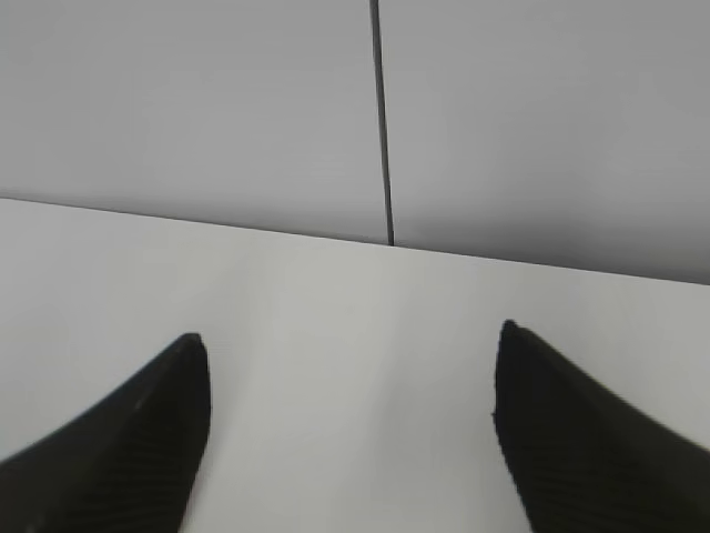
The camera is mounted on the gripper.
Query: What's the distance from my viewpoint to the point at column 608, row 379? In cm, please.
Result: 30.1 centimeters
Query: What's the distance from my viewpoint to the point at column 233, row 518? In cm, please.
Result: 28.2 centimeters
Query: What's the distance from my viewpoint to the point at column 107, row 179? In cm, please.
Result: 42.6 centimeters
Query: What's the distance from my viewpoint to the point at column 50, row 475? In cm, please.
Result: 6.6 centimeters
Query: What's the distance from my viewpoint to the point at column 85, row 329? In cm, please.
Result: 35.7 centimeters
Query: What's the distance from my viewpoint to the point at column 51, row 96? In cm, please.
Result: 35.9 centimeters
